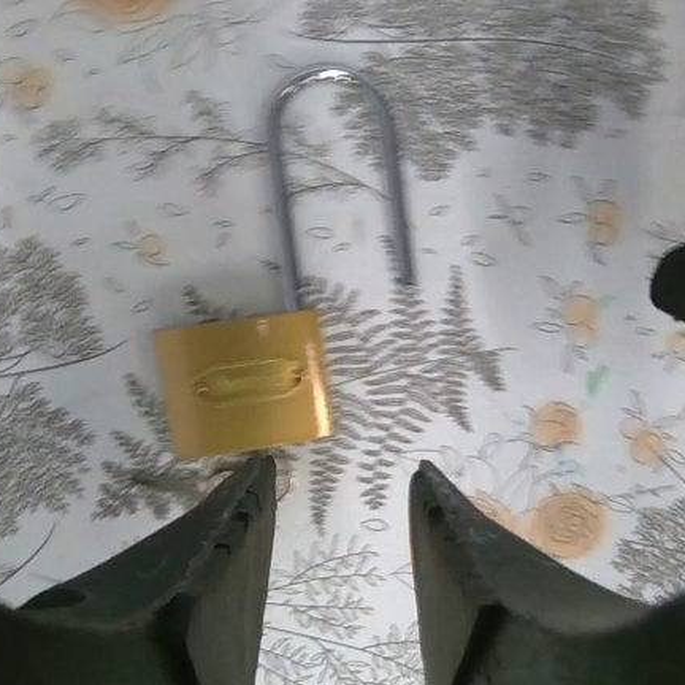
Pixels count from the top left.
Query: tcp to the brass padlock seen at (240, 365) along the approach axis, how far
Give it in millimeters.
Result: Approximately 73 millimeters
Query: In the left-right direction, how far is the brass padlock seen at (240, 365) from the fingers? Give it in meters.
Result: Left: 0.035 meters
